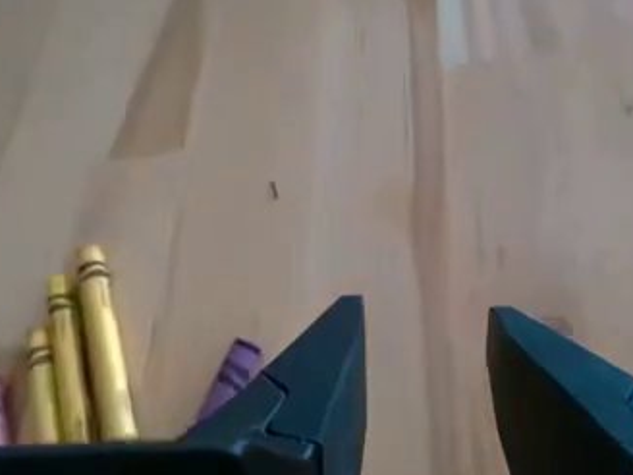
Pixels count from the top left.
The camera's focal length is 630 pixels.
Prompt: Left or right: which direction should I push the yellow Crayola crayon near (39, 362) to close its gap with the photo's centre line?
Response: right

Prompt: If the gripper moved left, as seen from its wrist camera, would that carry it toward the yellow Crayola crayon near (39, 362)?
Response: yes

